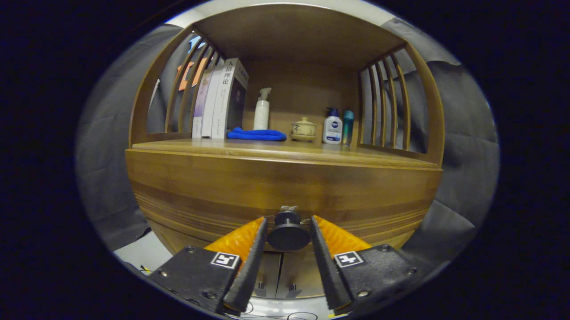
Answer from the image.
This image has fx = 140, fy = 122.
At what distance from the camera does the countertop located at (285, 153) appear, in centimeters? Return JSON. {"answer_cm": 13.2}
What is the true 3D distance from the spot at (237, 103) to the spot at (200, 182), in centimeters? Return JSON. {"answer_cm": 32.9}
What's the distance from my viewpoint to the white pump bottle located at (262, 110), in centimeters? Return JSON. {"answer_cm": 40.0}
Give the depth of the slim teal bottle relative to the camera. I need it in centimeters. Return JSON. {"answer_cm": 45.1}
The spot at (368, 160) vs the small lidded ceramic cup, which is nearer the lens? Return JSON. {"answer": "spot at (368, 160)"}
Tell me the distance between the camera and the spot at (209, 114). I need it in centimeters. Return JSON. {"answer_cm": 29.5}
